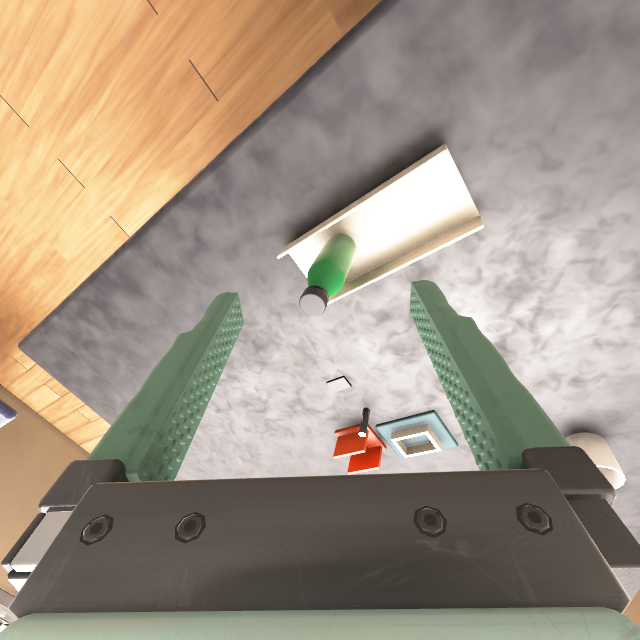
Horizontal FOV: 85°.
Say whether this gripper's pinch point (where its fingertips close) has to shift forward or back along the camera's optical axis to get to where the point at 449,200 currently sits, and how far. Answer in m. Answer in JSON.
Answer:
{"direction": "forward", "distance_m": 0.211}

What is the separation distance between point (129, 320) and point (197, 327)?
56.2 cm

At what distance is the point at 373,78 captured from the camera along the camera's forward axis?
338 mm

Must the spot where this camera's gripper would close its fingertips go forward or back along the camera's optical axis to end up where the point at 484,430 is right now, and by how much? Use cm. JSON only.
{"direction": "back", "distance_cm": 8.2}

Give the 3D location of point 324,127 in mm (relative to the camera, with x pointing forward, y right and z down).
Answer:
(372, 5, -204)

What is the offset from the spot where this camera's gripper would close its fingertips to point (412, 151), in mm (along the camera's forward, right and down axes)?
(197, 94, -167)

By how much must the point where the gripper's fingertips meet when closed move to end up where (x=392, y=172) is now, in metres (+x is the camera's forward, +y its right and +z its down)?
(0.212, 0.076, -0.152)

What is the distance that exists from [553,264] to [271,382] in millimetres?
448

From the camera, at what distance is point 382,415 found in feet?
1.95

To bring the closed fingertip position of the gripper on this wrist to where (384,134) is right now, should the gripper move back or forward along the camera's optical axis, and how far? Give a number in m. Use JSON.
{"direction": "forward", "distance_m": 0.194}

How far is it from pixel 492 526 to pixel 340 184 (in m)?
0.40

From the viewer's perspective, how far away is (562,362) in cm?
45.7

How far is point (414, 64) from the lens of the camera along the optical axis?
325 millimetres

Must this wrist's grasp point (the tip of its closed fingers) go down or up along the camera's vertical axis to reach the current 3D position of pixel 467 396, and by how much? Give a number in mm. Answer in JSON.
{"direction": "down", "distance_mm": 29}

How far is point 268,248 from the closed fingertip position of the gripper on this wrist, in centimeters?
32.2

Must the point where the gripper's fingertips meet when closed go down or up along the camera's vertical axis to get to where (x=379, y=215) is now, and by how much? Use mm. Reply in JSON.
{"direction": "up", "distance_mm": 113}

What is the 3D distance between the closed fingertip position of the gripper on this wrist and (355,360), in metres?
0.38

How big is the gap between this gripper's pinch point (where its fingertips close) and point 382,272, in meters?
0.27

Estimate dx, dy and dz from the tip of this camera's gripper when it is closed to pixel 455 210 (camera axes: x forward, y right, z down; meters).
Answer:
(0.215, 0.146, -0.111)

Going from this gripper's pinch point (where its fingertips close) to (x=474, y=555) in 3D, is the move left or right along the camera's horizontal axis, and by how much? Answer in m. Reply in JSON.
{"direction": "right", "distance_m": 0.019}
